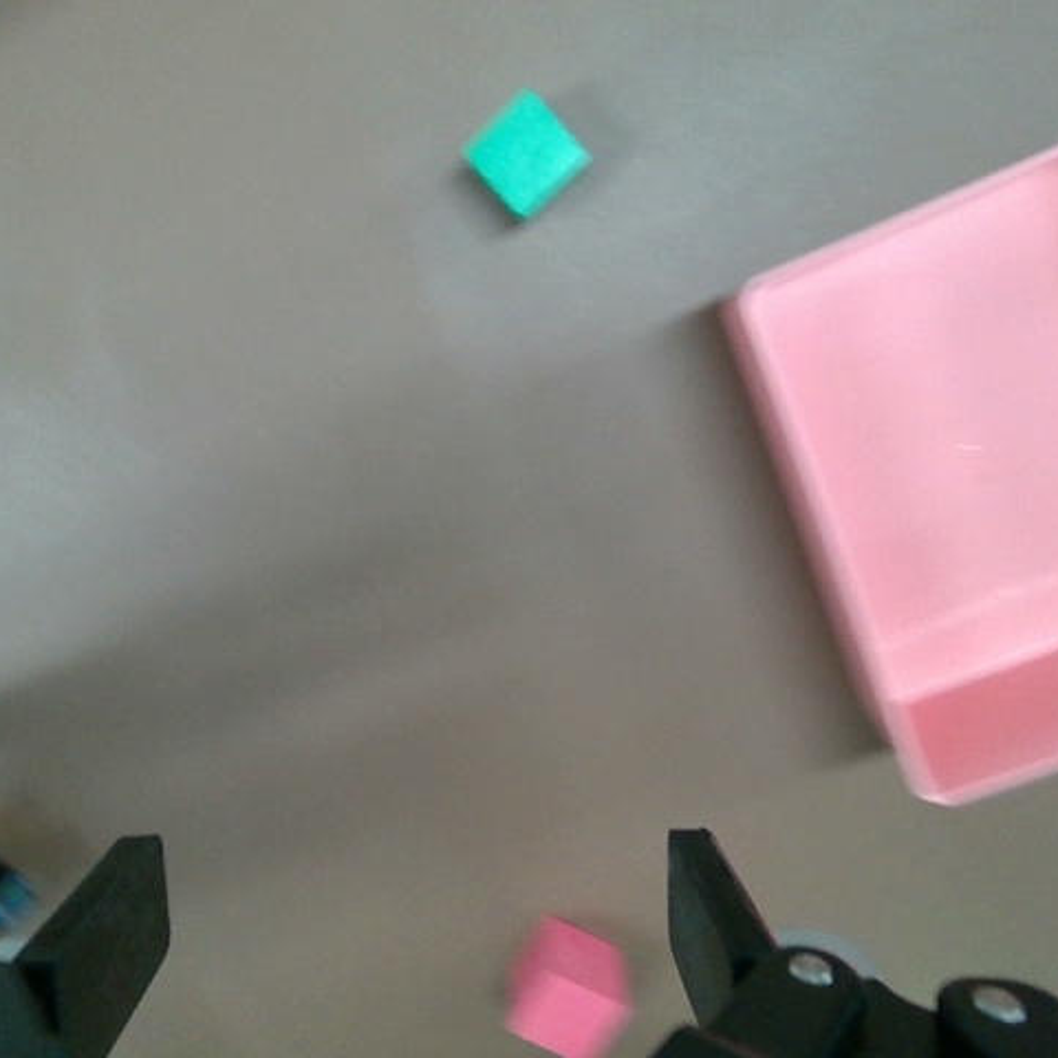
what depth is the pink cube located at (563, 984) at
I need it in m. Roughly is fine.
0.58 m
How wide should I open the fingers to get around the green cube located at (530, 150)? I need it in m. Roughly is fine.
0.05 m
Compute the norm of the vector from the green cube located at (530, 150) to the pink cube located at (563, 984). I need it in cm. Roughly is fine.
54 cm
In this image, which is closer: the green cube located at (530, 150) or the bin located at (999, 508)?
the green cube
